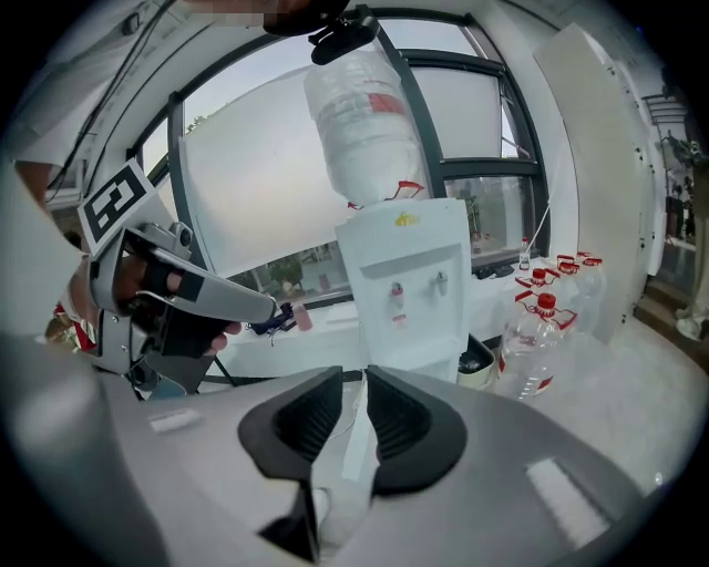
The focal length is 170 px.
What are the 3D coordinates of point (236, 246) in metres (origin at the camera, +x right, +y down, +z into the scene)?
(-0.834, -0.261, 1.030)

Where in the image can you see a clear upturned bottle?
(361, 116)

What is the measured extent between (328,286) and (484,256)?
3.798 feet

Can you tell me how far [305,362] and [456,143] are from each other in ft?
5.03

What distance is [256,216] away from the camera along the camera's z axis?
95.4 centimetres

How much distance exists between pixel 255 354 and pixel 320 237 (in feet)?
2.70

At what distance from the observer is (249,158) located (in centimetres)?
81.8

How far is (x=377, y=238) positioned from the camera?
1.048ft

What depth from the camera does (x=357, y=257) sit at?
33.2cm

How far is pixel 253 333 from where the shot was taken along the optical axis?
3.051ft

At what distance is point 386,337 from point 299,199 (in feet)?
2.96

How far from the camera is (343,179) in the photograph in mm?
369

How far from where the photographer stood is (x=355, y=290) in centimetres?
35.9

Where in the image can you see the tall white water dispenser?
(403,292)

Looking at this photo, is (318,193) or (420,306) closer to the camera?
(420,306)

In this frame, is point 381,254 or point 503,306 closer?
point 381,254

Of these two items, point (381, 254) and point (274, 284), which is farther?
point (274, 284)

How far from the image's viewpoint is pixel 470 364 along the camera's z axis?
620 millimetres

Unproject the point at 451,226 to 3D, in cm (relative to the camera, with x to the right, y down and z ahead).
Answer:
(21.0, -12.3, 32.1)
